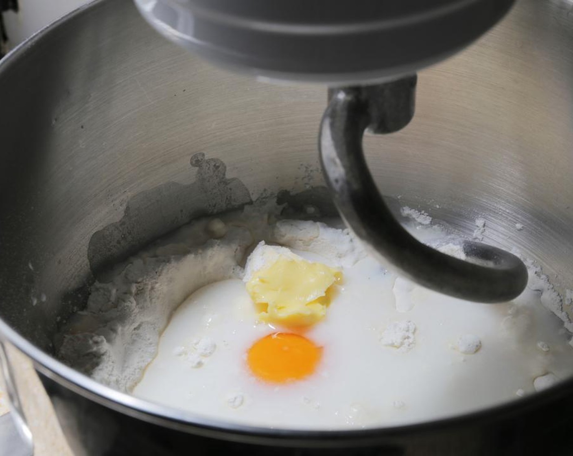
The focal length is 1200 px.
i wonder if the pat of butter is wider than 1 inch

Yes

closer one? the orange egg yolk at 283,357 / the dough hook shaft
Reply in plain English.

The nearer one is the dough hook shaft.

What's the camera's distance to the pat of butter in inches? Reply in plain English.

Its depth is about 25.1 inches.

